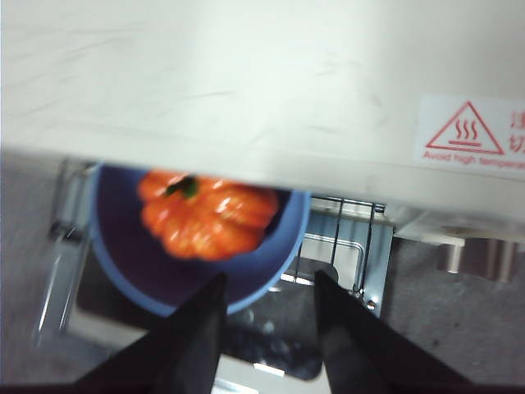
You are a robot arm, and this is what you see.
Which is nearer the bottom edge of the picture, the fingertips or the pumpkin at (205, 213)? The fingertips.
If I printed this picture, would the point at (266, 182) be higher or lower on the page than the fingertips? Higher.
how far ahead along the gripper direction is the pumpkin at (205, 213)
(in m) 0.081 m.
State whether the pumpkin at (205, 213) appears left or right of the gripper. Left.
